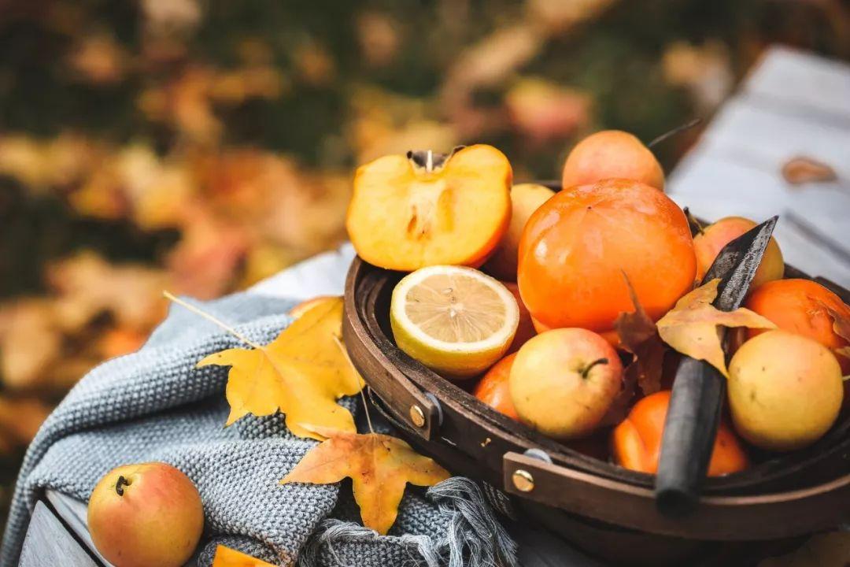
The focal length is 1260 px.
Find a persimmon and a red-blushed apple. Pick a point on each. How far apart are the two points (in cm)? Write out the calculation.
Persimmon: at (603, 256), depth: about 57.5 cm
Red-blushed apple: at (564, 382), depth: about 55.1 cm
Offset across the image: about 5.9 cm
Depth offset = 57.5 - 55.1 = 2.4 cm
Total distance = sqrt(offset across the image^2 + depth offset^2) = sqrt(5.9^2 + 2.4^2) = 6.4 cm
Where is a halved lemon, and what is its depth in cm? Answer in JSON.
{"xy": [454, 319], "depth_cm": 60.9}
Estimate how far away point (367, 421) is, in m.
0.68
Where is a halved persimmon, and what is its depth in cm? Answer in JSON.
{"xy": [431, 207], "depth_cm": 64.9}
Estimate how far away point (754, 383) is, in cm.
54.3
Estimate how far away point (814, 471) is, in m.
0.54
